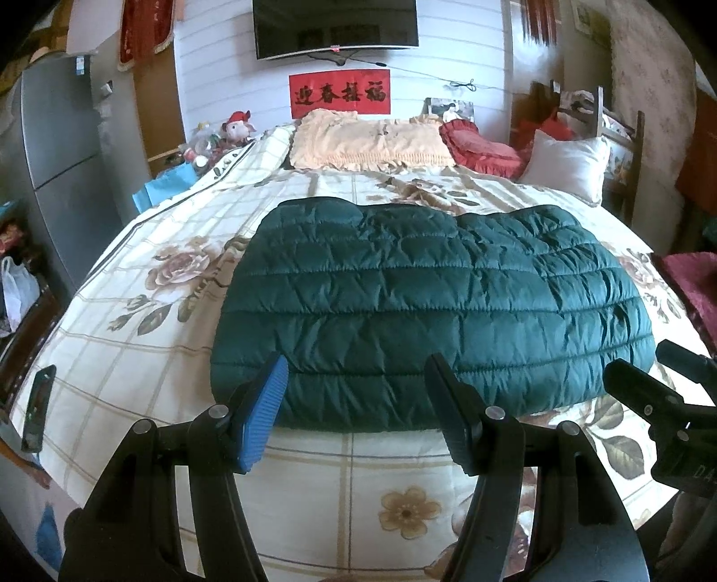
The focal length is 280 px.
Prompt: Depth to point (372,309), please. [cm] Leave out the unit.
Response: 20.0

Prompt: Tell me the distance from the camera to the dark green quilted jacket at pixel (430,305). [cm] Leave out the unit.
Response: 19.4

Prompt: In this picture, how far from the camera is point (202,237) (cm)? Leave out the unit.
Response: 50.8

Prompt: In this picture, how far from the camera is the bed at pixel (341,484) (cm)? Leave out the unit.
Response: 17.3

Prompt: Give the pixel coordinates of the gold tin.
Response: not in the image

